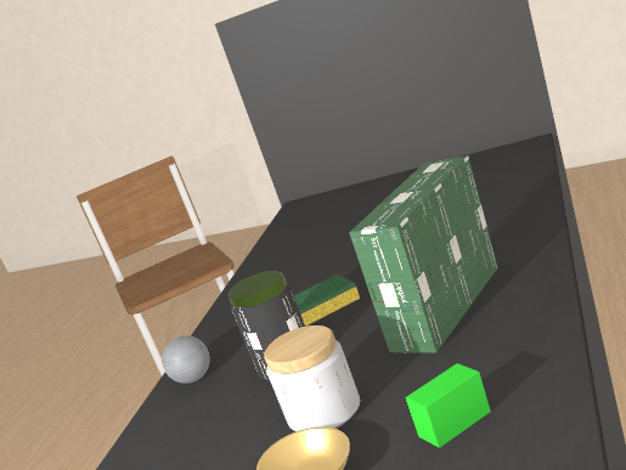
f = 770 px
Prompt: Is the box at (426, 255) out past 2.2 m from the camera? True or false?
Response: False.

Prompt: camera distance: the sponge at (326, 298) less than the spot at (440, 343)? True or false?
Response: False.

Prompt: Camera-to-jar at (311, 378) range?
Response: About 0.818 m.

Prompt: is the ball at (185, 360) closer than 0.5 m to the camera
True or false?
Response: False.

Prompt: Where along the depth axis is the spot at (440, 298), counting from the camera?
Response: About 0.948 m.

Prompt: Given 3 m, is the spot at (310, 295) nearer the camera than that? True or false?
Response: True.

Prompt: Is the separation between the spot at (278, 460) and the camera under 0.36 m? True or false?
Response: False.

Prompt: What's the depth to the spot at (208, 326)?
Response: About 1.242 m.

